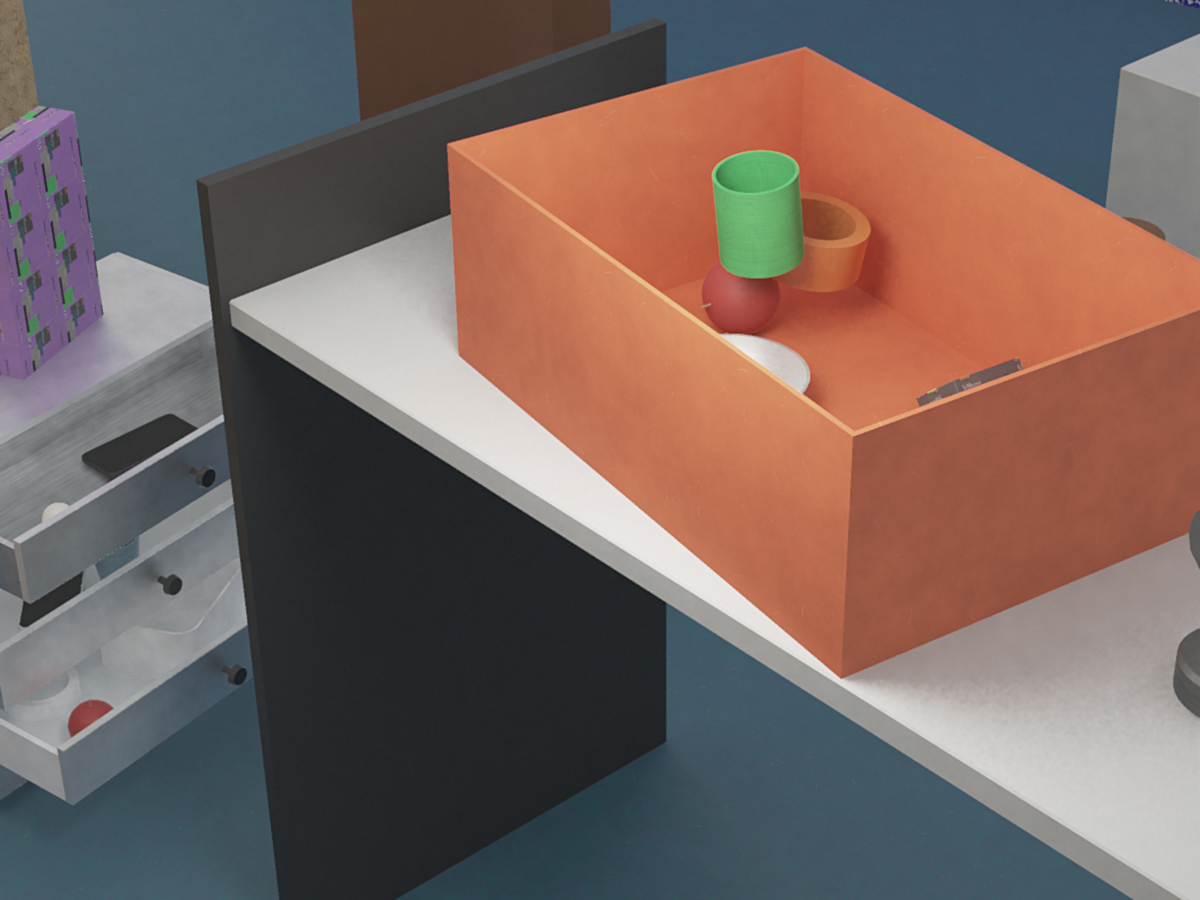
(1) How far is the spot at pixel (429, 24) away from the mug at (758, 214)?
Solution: 1.77 metres
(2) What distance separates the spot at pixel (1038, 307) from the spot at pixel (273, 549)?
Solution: 0.88 metres
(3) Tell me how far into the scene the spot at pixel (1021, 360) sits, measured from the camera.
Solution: 2.17 metres
